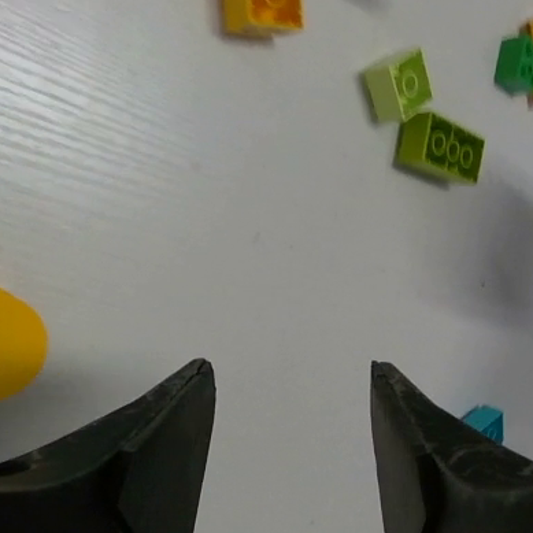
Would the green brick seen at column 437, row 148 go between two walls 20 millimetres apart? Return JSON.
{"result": false}
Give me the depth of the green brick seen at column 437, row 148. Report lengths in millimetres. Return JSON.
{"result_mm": 340}
